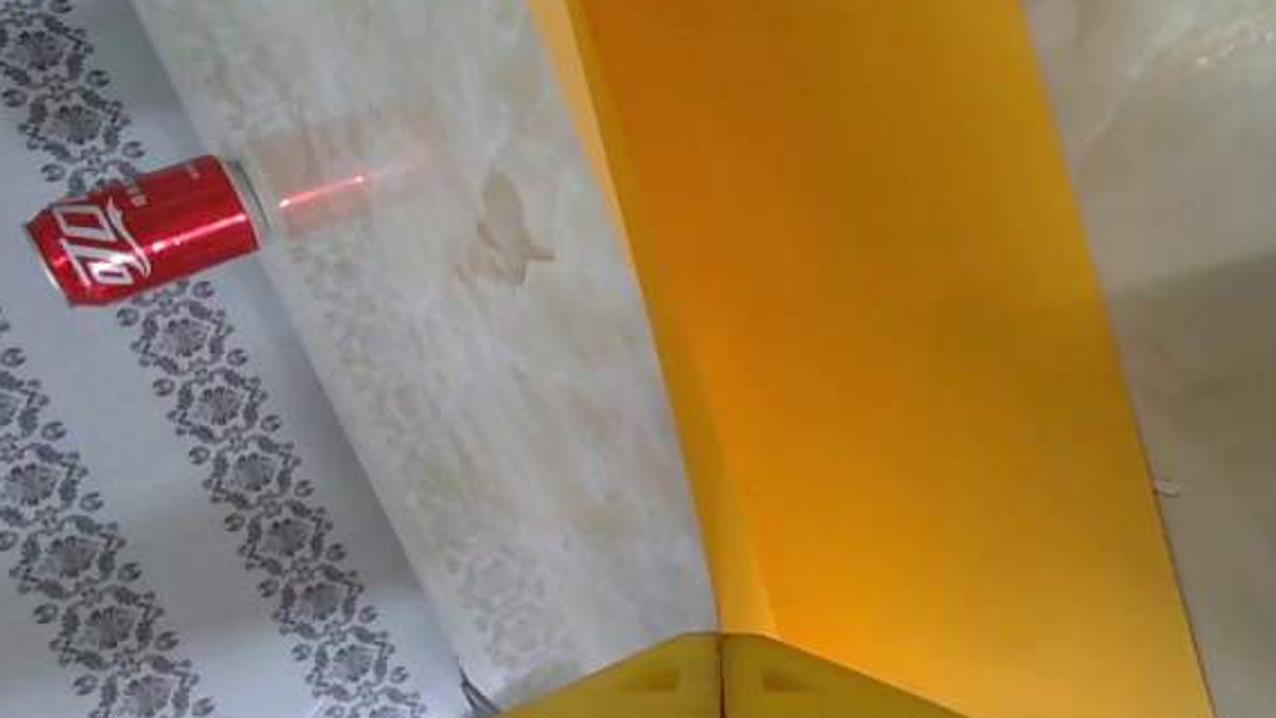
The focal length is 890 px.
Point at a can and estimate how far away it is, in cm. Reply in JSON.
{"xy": [149, 232], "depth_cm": 50.8}
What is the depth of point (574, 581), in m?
0.319
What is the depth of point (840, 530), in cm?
12.8
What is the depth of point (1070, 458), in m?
0.102
